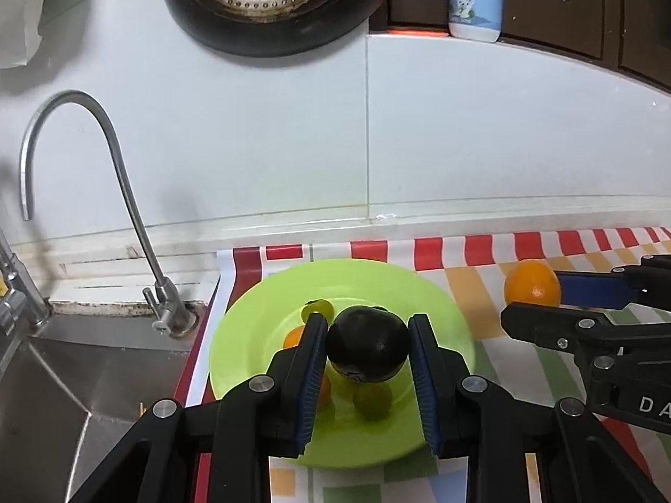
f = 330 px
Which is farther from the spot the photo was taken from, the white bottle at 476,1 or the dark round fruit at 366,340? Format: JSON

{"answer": "white bottle"}

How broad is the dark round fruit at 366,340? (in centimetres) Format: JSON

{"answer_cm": 2.8}

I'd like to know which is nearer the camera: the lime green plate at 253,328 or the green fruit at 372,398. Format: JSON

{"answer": "green fruit"}

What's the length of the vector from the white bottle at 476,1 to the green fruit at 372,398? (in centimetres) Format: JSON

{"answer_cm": 37.2}

